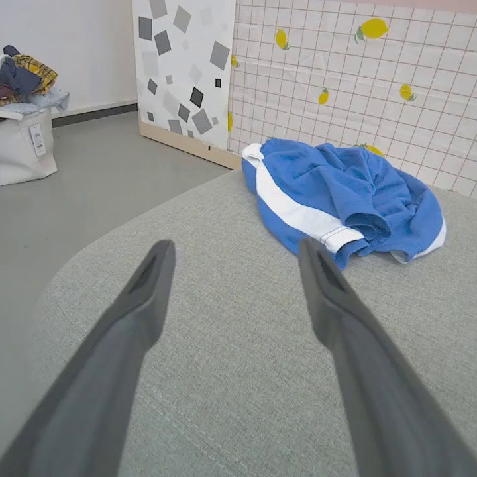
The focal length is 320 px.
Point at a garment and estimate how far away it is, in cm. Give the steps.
Pixel: (344, 196)
Edge pixels: (256, 198), (443, 217)
Apparent span = √((443 − 256)² + (217 − 198)²) = 188 px
True span ≈ 19.9 cm
Depth = focal length × true span ÷ apparent span = 320 × 19.9 ÷ 188 = 33.9 cm
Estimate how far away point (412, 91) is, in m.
0.854
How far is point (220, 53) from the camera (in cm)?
115.1
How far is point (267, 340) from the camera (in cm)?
24.4
